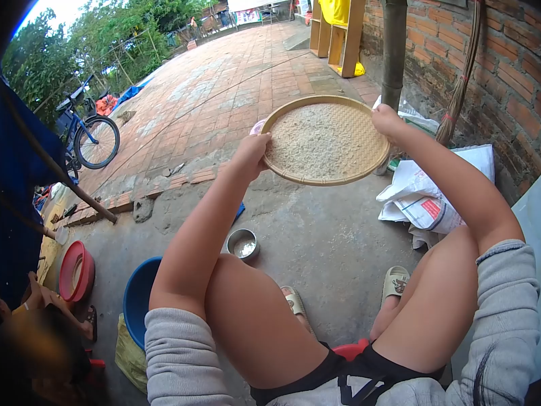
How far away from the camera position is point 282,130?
1.446 ft

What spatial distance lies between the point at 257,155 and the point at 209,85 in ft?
7.013

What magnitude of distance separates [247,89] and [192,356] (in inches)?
75.84

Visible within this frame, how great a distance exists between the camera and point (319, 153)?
0.377m

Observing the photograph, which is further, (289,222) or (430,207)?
(289,222)

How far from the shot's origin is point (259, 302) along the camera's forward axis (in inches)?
11.06

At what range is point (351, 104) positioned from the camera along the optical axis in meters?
0.432

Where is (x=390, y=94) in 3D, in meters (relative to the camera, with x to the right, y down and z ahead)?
(0.375, -0.350, 0.516)

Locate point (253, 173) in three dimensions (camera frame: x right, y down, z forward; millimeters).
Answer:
(-31, -52, 368)

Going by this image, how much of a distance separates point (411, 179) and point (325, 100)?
45.8cm

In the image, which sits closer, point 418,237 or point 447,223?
point 447,223

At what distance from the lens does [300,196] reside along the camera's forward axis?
94.2 centimetres

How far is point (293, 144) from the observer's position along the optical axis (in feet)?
1.330

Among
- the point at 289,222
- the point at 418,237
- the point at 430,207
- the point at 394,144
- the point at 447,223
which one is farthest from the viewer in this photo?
the point at 289,222

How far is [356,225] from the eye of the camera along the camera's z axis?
79.8 centimetres

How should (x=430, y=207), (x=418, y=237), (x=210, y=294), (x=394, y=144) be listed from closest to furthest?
(x=210, y=294) → (x=394, y=144) → (x=430, y=207) → (x=418, y=237)

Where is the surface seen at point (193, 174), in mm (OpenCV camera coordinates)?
(-424, -151, 1077)

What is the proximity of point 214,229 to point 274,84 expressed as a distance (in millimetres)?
1715

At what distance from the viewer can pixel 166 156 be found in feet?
4.538

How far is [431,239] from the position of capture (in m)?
0.590

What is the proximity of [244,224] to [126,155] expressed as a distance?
1567 mm

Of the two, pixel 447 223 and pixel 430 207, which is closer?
pixel 447 223

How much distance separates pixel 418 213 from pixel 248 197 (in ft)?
2.361
